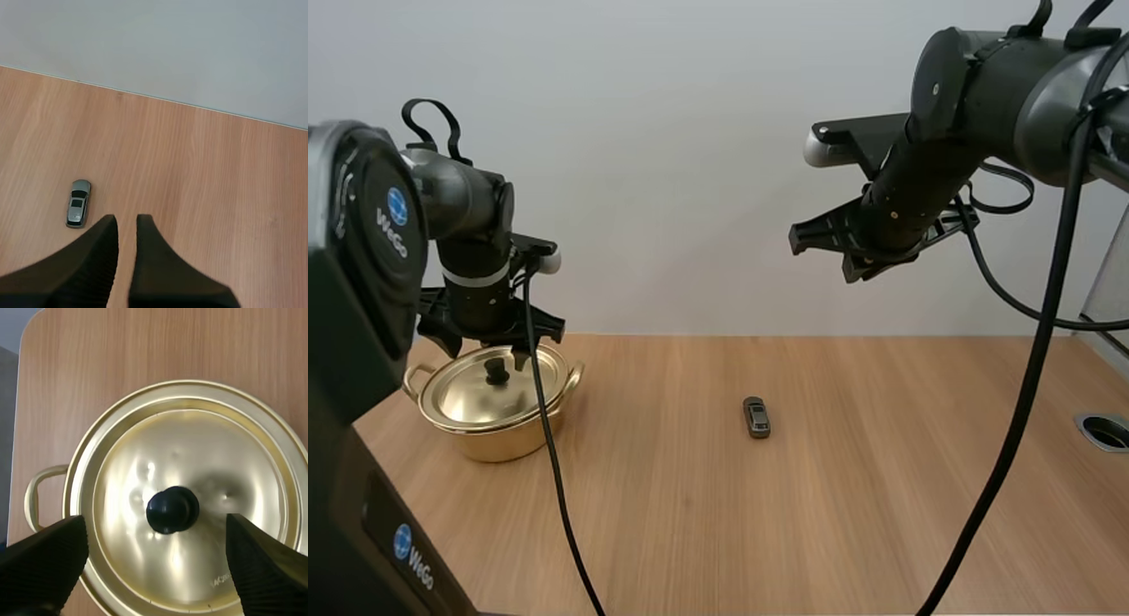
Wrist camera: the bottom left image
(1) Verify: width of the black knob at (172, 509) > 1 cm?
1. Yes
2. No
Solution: 1. Yes
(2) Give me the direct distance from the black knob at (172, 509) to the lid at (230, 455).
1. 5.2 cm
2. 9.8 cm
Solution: 1. 5.2 cm
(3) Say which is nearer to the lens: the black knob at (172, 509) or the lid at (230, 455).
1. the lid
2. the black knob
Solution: 2. the black knob
